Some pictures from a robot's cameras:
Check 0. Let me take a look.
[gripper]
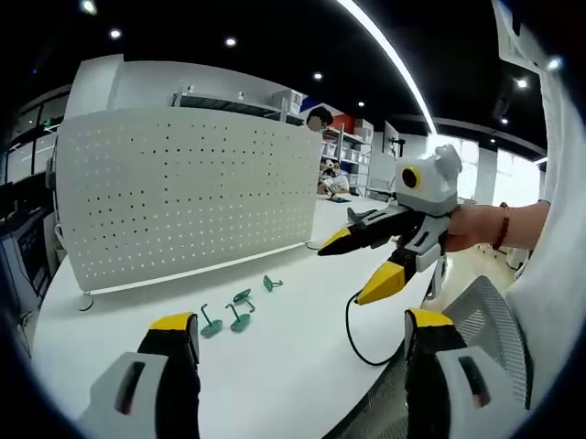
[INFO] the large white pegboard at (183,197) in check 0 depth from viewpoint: 349 millimetres
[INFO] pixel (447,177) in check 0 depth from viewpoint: 160 millimetres
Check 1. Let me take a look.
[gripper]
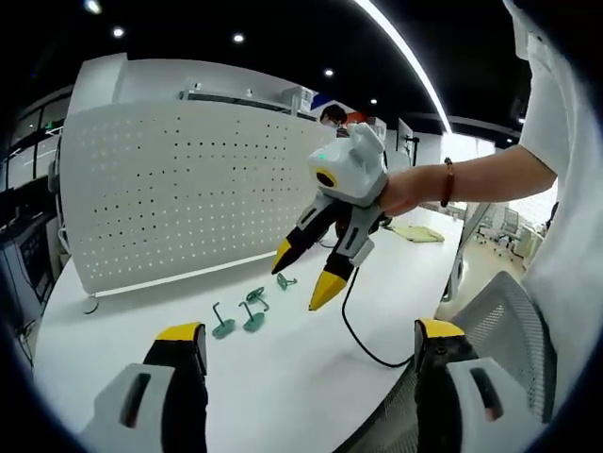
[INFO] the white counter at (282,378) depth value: 203 millimetres
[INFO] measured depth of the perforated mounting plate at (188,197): 343 millimetres
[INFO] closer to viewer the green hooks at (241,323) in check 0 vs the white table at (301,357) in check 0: the white table
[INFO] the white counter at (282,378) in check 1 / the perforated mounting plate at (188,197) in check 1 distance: 354 millimetres
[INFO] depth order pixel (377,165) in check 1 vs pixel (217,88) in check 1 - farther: pixel (217,88) in check 1
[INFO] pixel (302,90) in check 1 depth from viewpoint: 2503 millimetres
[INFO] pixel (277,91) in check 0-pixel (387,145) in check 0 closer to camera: pixel (387,145) in check 0
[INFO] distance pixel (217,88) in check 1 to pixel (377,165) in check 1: 3067 millimetres
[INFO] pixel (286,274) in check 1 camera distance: 456 millimetres
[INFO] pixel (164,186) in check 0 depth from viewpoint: 313 millimetres
